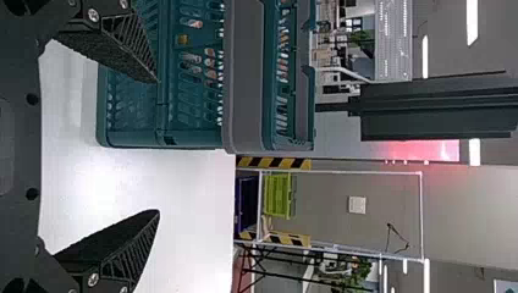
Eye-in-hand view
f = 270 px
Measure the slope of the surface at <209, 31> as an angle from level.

around 88°

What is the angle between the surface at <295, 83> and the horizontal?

around 89°

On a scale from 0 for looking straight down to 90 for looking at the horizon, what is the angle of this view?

around 70°

